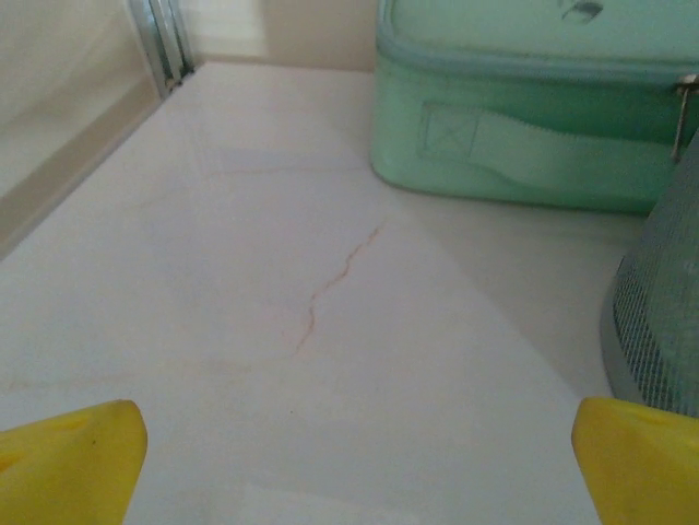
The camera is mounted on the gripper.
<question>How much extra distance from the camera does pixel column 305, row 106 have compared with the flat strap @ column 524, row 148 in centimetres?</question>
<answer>13.7 cm.</answer>
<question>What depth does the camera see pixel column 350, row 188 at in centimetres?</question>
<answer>28.2 cm.</answer>
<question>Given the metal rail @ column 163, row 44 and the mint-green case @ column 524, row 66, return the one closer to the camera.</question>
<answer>The mint-green case.</answer>
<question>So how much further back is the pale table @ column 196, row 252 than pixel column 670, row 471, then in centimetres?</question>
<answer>17.6 cm.</answer>
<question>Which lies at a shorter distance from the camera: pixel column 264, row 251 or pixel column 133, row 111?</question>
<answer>Pixel column 264, row 251.</answer>
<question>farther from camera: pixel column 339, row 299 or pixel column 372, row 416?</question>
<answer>Pixel column 339, row 299.</answer>
